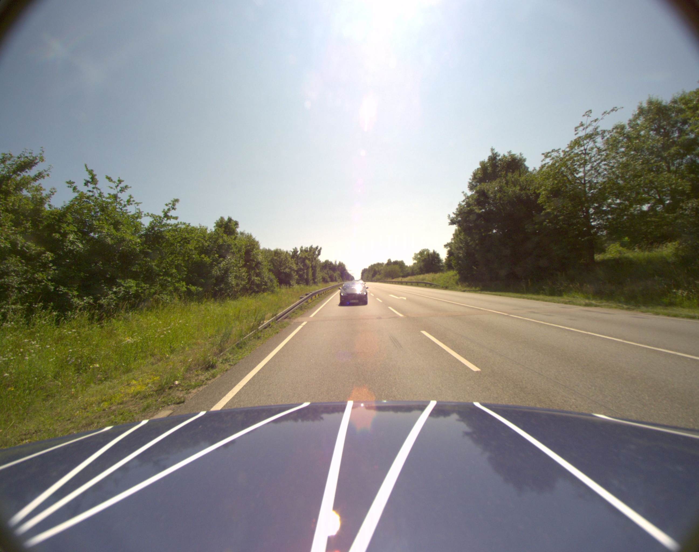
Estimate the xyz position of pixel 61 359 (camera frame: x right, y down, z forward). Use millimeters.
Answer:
(-5875, 1643, 4979)

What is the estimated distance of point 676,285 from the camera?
33.6 ft

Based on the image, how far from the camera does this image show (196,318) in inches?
337

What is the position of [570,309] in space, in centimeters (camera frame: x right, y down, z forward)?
(921, 130, 1027)

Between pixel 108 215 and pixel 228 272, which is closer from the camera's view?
pixel 108 215

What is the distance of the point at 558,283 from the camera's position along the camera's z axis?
16114mm

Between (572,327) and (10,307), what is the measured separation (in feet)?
44.9

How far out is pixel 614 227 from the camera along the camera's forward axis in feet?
43.7

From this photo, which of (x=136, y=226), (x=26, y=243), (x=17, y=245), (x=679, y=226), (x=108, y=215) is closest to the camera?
(x=17, y=245)

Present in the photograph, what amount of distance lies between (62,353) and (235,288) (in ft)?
29.2

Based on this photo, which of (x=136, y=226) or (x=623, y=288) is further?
(x=623, y=288)

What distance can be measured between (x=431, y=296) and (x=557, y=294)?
7487 mm

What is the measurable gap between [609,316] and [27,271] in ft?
55.4

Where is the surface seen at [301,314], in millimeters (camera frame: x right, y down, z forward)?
(-2376, 1720, 11932)

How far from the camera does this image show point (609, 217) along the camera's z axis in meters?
15.0

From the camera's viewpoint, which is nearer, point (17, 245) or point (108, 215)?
point (17, 245)

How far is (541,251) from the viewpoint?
58.1 feet

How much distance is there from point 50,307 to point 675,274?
22.5 meters

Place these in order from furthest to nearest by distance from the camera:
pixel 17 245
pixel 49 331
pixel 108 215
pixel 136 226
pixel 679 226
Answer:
pixel 679 226 > pixel 136 226 > pixel 108 215 > pixel 17 245 > pixel 49 331

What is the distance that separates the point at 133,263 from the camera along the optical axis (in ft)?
27.1

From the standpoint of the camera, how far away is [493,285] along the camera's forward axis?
74.8 ft

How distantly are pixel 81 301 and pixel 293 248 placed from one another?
2730cm

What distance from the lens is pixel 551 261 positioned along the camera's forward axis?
17.3m
